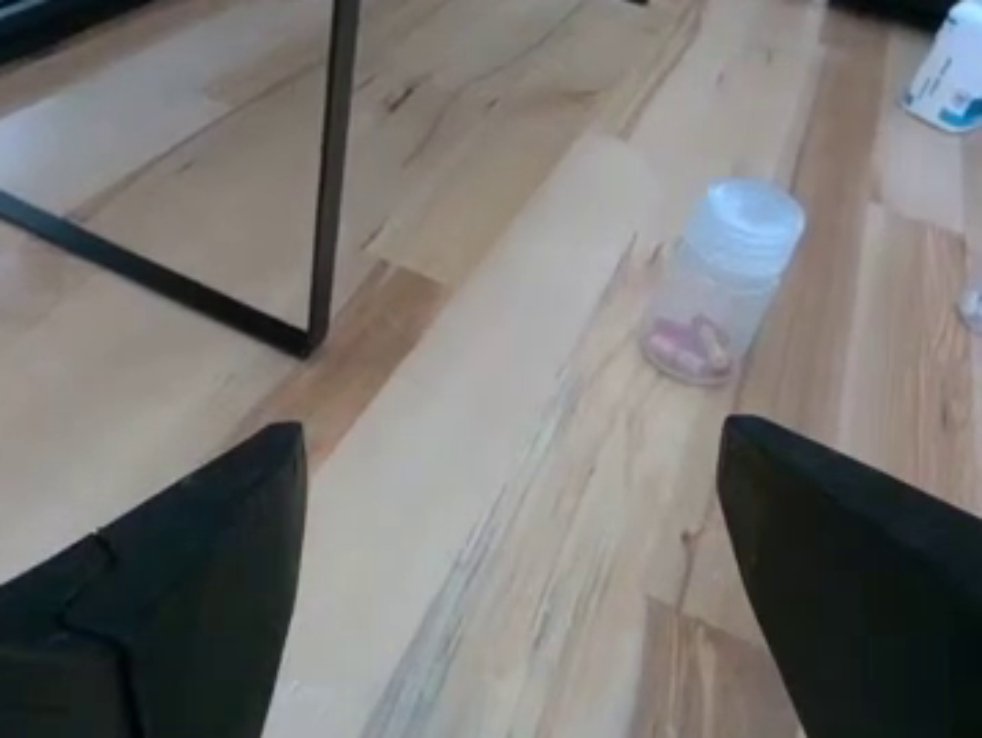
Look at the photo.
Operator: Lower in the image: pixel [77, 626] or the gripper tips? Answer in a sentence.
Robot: Pixel [77, 626] is lower in the image.
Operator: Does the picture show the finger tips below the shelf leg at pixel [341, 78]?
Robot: Yes.
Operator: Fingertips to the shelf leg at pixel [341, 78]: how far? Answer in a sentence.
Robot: The straight-line distance between the gripper tips and the shelf leg at pixel [341, 78] is 141 millimetres.
